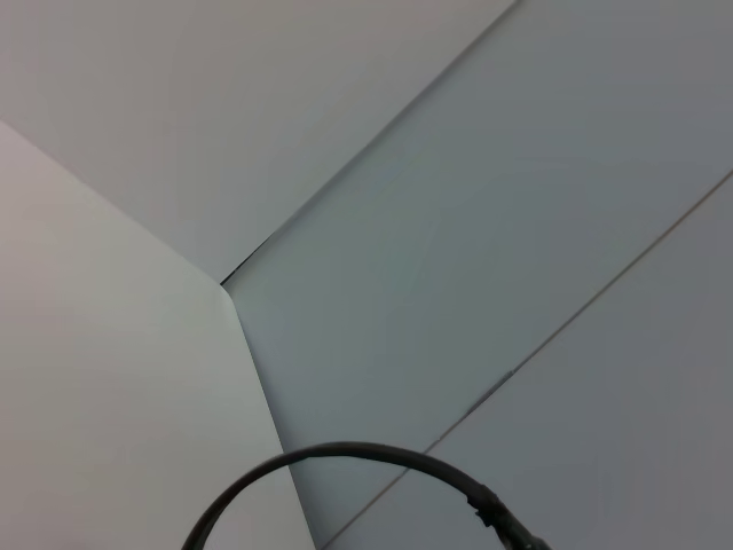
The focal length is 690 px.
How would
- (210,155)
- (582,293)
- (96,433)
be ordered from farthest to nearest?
(210,155)
(582,293)
(96,433)

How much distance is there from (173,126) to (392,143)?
0.23 metres

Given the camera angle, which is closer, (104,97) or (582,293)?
(582,293)

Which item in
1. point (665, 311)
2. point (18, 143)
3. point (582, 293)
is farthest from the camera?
point (18, 143)

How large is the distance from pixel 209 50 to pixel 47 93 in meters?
0.16

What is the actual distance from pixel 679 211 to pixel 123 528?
0.42 meters

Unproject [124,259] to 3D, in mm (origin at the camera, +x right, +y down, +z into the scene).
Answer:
(-233, -16, 651)

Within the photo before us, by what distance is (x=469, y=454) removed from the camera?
1.659 feet

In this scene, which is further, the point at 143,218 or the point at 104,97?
the point at 143,218

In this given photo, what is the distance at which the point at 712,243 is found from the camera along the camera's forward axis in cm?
47.4

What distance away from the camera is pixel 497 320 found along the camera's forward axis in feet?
1.82

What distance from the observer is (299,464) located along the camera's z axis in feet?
2.00

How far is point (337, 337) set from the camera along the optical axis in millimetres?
668

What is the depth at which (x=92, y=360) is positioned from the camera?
1.560ft

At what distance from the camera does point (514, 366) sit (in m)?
0.52

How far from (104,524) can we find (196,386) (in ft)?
0.69

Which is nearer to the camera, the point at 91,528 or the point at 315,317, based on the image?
the point at 91,528

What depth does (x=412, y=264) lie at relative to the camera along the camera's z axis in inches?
25.76

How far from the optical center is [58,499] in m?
0.35

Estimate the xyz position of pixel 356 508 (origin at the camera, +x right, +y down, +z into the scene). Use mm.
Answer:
(-14, 181, 546)

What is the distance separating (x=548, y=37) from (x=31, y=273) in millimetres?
520

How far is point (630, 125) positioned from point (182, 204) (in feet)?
1.52

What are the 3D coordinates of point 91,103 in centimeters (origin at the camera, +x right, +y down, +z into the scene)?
(-27.4, -16.8, 67.8)
